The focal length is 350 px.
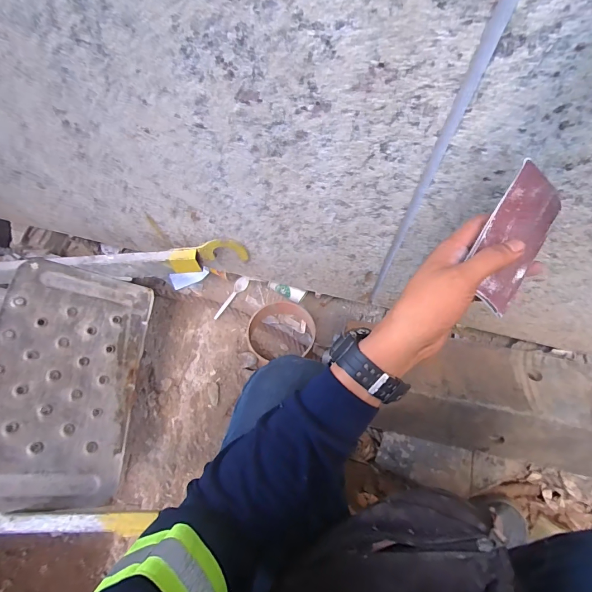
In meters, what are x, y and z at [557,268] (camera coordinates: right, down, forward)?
(0.375, -0.039, 0.503)

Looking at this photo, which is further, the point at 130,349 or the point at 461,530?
the point at 130,349

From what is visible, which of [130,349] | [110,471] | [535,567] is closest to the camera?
[535,567]

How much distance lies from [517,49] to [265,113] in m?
0.234

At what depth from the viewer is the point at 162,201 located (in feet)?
2.013

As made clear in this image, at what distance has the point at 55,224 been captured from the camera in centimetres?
88.0

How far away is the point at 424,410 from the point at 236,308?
1.660 feet

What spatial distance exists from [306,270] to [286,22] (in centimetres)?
46.1

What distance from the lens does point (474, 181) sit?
39.8cm

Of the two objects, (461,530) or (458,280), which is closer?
(458,280)

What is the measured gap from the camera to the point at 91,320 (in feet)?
2.239

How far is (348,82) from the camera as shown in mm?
327

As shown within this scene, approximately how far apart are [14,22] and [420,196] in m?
0.482

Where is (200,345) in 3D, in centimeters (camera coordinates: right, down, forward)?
(-23.5, 12.2, 86.7)

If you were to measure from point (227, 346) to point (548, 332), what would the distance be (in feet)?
2.308

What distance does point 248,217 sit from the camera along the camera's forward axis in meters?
0.592

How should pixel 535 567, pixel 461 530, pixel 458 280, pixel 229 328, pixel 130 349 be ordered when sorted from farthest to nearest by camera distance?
pixel 229 328, pixel 130 349, pixel 535 567, pixel 461 530, pixel 458 280

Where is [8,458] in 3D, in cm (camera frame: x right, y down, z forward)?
(-43.8, 24.7, 53.4)

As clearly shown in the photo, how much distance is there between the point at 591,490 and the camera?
0.682 m

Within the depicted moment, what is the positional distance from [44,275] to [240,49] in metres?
0.565

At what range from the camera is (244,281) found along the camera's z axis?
0.967 m

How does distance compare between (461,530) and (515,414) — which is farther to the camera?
(515,414)

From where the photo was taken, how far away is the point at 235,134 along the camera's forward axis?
423 mm
